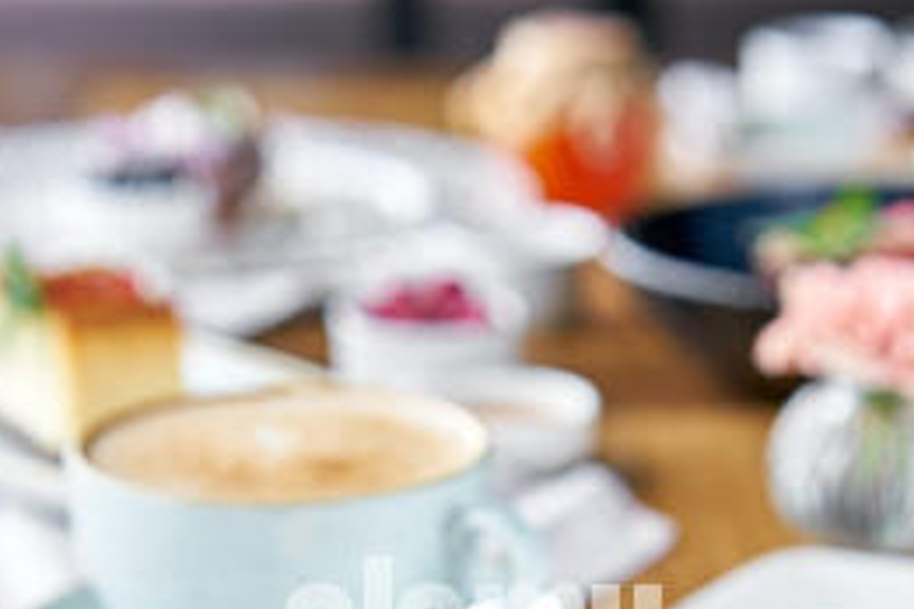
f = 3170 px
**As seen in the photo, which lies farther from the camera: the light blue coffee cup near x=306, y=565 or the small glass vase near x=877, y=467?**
Farther: the small glass vase

